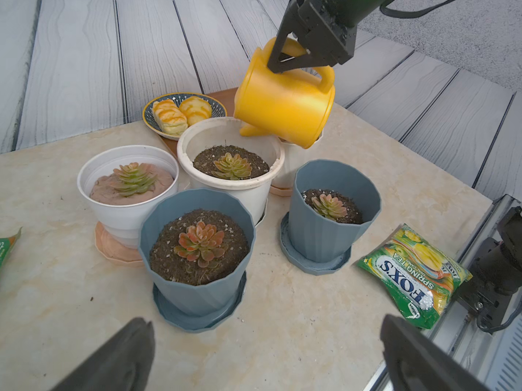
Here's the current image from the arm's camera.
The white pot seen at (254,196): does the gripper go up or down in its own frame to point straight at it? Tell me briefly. It's down.
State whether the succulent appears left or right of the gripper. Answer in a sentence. Relative to the gripper, the succulent is on the left.
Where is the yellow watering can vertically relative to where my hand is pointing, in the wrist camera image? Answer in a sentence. To line the gripper up with the yellow watering can in its own frame, it must move 0.031 meters up.
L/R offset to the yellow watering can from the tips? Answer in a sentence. Measured left/right from the fingertips, the yellow watering can sits 0.032 meters to the right.
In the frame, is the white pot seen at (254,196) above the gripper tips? Yes.
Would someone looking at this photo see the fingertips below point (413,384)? No.
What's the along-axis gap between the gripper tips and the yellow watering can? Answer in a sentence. The approach depth from the fingertips to the yellow watering can is about 0.266 meters.
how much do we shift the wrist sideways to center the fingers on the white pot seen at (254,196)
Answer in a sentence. The side-to-side move that centers the gripper on the white pot is 0.007 meters to the left.
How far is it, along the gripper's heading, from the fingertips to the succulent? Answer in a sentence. Moving straight along its axis, the tool tip reaches the level of the succulent after 0.291 meters.
